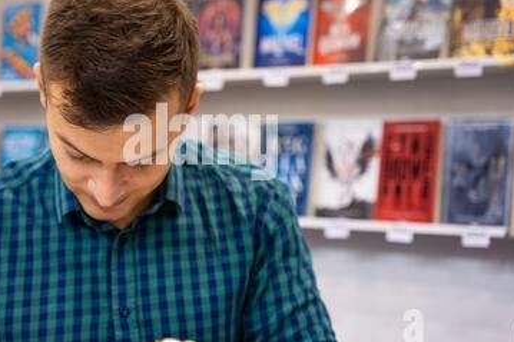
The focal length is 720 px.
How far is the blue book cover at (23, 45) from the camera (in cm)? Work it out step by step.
Endpoints: (23, 2), (18, 79)
Physical size: about 35.6 cm
Apparent size = sqrt((23 - 18)^2 + (79 - 2)^2) = 77 px
Depth = focal length * physical size / apparent size = 720 * 35.6 / 77 = 332.9 cm
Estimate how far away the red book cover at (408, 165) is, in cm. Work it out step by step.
Endpoints: (412, 120), (404, 221)
Physical size: about 35.9 cm
Apparent size = sqrt((412 - 404)^2 + (221 - 120)^2) = 101 px
Depth = focal length * physical size / apparent size = 720 * 35.9 / 101 = 255.9 cm
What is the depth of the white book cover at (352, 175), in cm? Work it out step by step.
Endpoints: (351, 119), (344, 218)
Physical size: about 36.5 cm
Apparent size = sqrt((351 - 344)^2 + (218 - 119)^2) = 99 px
Depth = focal length * physical size / apparent size = 720 * 36.5 / 99 = 265.5 cm
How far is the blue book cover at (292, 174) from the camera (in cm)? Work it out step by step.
Endpoints: (304, 121), (298, 215)
Physical size: about 35.7 cm
Apparent size = sqrt((304 - 298)^2 + (215 - 121)^2) = 94 px
Depth = focal length * physical size / apparent size = 720 * 35.7 / 94 = 273.4 cm
